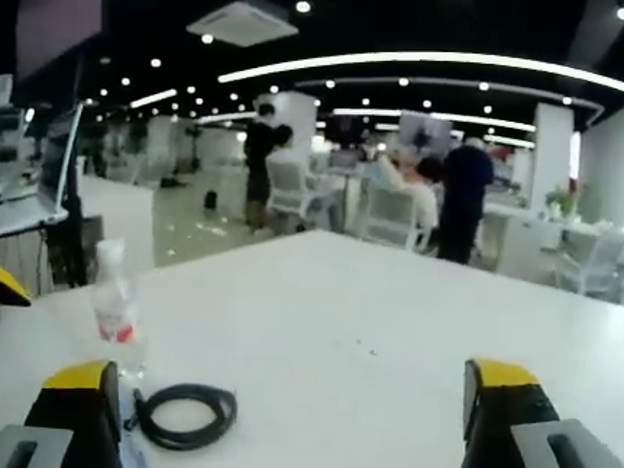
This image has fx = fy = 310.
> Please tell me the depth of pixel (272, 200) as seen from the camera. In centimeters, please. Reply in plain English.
From the viewpoint of this photo, pixel (272, 200) is 308.4 centimeters away.
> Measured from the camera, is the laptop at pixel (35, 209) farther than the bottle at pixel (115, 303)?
yep
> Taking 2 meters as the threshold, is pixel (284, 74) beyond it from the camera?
yep
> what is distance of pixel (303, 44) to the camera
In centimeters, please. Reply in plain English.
The depth of pixel (303, 44) is 372.8 centimeters.
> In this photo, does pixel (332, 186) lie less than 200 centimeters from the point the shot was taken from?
nope
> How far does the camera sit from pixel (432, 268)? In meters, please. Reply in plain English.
The estimated depth of pixel (432, 268) from the camera is 0.846 meters.
